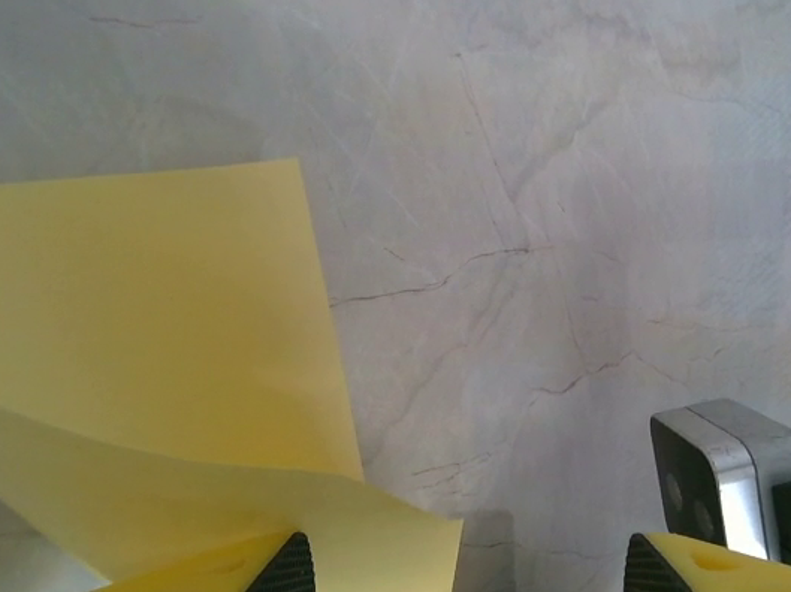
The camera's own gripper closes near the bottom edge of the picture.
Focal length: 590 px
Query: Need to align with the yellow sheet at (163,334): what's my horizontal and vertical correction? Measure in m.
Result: left 0.054m / up 0.028m
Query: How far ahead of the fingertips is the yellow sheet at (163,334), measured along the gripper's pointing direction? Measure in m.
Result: 0.026m
